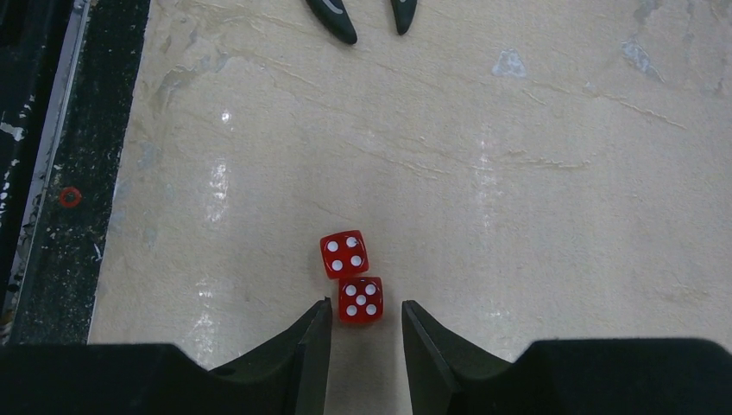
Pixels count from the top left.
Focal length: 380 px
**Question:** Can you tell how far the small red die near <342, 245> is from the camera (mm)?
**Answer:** Around 148 millimetres.

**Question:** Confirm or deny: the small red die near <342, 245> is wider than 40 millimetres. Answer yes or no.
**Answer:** No.

